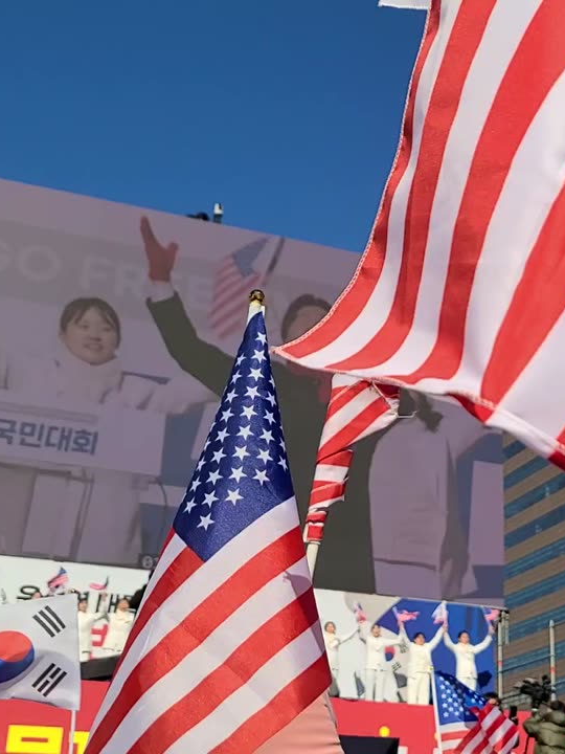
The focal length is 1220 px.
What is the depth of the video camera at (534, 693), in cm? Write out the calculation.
Edges: (518, 694), (550, 678)
Actual size ~ 32.0 cm
Apparent size = sqrt((550 - 518)**2 + (694 - 678)**2) = 36 px
Depth = focal length * actual size / apparent size = 1220 * 32.0 / 36 = 1084.4 cm
